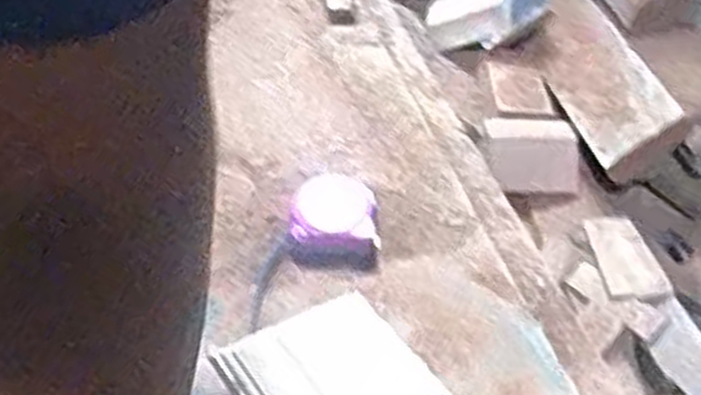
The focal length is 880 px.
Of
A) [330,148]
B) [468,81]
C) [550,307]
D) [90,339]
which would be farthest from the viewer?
[468,81]

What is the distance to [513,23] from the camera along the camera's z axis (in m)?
1.119

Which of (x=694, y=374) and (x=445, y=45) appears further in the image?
(x=445, y=45)

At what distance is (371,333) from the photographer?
0.591 m

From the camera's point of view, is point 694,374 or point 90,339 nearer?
point 90,339

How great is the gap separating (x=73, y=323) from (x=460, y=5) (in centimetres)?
91.1

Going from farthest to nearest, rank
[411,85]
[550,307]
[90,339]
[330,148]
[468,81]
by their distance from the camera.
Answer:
[468,81] > [411,85] > [330,148] > [550,307] > [90,339]

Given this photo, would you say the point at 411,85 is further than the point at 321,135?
Yes

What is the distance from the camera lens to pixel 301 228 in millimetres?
704

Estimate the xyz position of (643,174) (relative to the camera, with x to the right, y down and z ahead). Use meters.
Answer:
(0.391, -0.030, 1.158)

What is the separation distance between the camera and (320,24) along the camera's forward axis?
1.012 m

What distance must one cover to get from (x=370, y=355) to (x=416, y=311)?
0.105 meters

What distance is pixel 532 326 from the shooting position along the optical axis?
65.8 cm

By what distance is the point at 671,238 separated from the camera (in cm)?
119.0

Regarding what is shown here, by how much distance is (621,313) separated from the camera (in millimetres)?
943

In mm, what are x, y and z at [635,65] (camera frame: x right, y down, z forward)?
(350, -162, 1060)

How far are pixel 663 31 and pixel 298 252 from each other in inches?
26.73

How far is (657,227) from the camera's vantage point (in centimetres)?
119.3

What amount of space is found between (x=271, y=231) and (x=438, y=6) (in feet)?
1.874

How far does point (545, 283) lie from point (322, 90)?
0.330 metres

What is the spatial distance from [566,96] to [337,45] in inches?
11.83

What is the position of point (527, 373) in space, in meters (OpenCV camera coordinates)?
(0.126, 0.125, 0.623)

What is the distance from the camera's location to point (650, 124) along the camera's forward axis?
3.251ft
